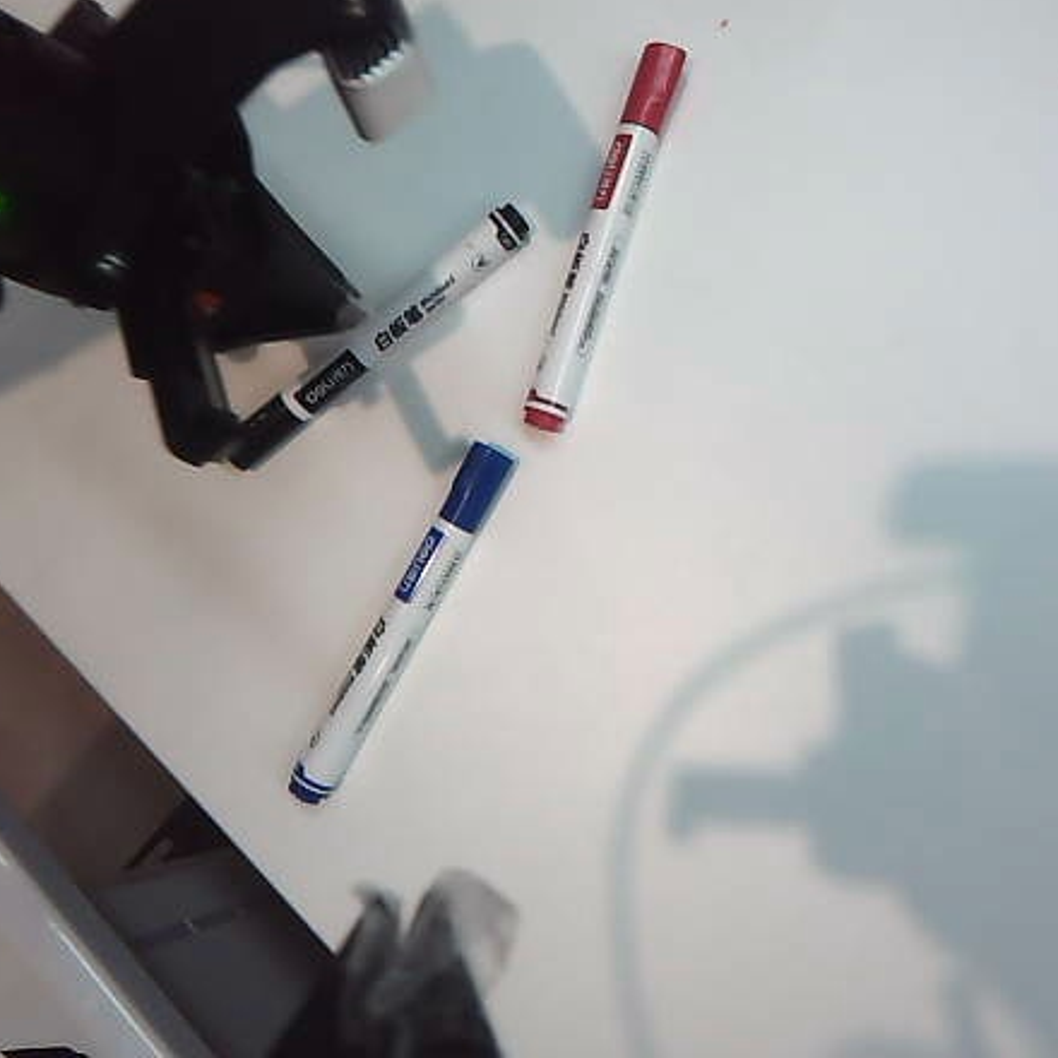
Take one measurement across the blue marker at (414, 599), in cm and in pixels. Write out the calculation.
Physical span: about 14.5 cm
Endpoints: (304, 799), (498, 447)
Apparent span = sqrt((498 - 304)^2 + (799 - 447)^2) = 402 px
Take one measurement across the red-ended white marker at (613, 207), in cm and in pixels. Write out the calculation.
Physical span: about 14.4 cm
Endpoints: (542, 429), (666, 45)
Apparent span = sqrt((666 - 542)^2 + (429 - 45)^2) = 404 px
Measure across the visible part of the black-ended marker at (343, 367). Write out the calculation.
Physical span: about 14.4 cm
Endpoints: (231, 462), (523, 218)
Apparent span = sqrt((523 - 231)^2 + (462 - 218)^2) = 381 px
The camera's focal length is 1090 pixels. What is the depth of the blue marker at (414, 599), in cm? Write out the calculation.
Distance from the camera = focal length * physical span / apparent span = 1090 * 14.5 / 402 = 39.3 cm
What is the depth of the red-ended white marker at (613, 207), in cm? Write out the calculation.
Distance from the camera = focal length * physical span / apparent span = 1090 * 14.4 / 404 = 38.9 cm
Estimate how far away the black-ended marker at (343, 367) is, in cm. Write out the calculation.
Distance from the camera = focal length * physical span / apparent span = 1090 * 14.4 / 381 = 41.2 cm
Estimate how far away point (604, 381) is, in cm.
39.8
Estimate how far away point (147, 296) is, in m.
0.289
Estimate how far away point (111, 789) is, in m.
1.298
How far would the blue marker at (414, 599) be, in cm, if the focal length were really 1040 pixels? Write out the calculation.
Distance from the camera = focal length * physical span / apparent span = 1040 * 14.5 / 402 = 37.5 cm
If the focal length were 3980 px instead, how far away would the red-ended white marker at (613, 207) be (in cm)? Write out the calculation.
Distance from the camera = focal length * physical span / apparent span = 3980 * 14.4 / 404 = 141.9 cm
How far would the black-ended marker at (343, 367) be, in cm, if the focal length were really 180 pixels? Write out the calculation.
Distance from the camera = focal length * physical span / apparent span = 180 * 14.4 / 381 = 6.8 cm
